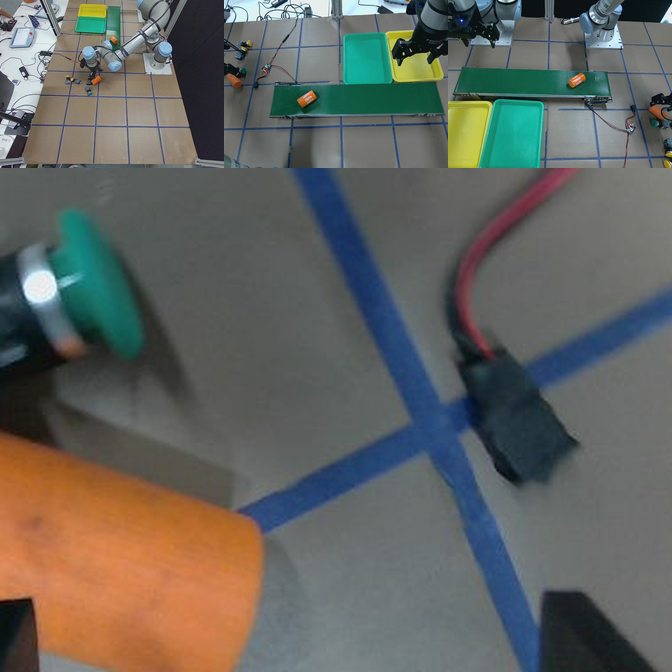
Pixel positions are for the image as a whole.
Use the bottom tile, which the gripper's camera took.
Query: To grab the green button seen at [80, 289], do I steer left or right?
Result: Left.
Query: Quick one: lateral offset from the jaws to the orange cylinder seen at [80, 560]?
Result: Left: 4.5cm.
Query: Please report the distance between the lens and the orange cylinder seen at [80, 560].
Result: 19.1cm.
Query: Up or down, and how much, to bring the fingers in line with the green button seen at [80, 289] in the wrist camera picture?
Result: Up: 6.0cm.
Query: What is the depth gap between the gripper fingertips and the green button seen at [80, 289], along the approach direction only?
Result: 3.6cm.
